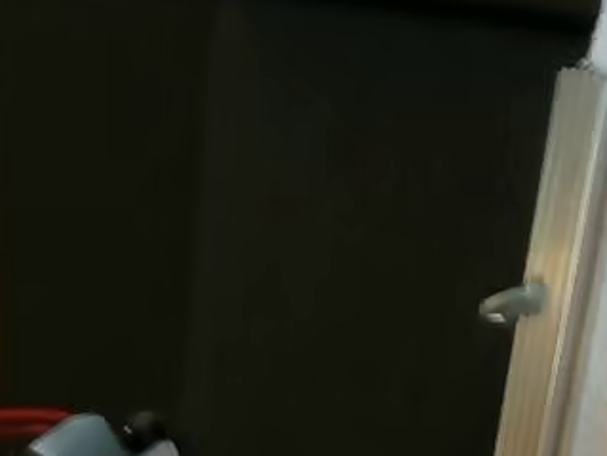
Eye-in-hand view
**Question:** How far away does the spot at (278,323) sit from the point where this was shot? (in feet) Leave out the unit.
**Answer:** 4.0

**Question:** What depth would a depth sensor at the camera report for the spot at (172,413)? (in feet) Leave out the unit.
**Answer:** 4.3

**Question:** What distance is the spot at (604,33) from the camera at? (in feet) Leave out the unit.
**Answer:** 1.9

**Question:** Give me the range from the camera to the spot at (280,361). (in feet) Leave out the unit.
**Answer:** 4.0

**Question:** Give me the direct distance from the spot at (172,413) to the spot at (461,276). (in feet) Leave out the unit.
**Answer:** 1.2

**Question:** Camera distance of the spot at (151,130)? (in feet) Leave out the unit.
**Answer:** 4.0

